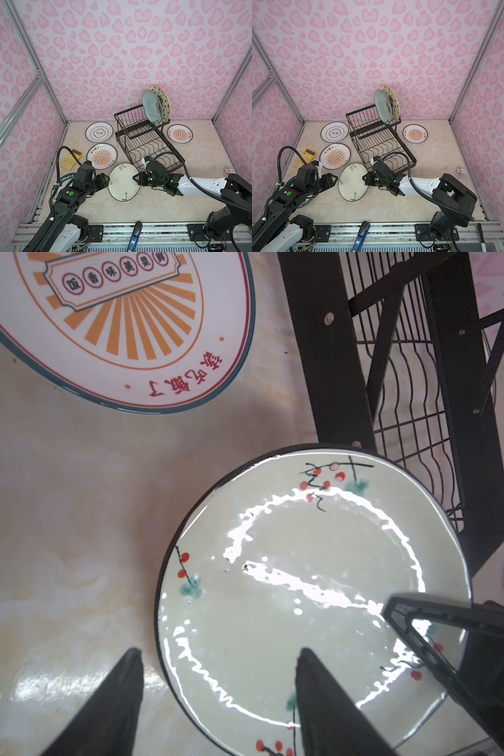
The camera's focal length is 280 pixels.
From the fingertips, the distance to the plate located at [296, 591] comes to 10 centimetres.
